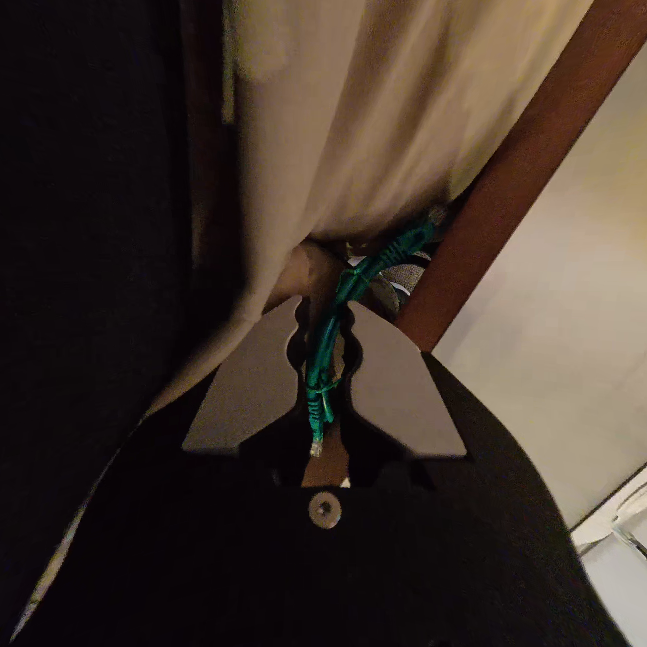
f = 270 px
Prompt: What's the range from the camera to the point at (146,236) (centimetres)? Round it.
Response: 6

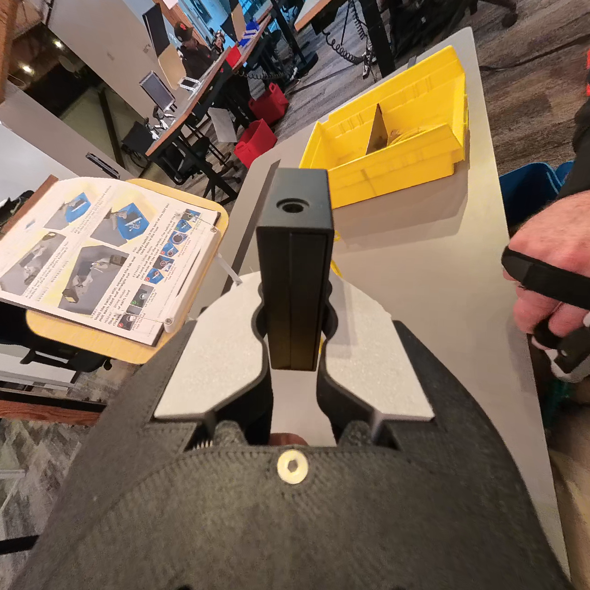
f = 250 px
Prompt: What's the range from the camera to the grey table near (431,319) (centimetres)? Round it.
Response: 34

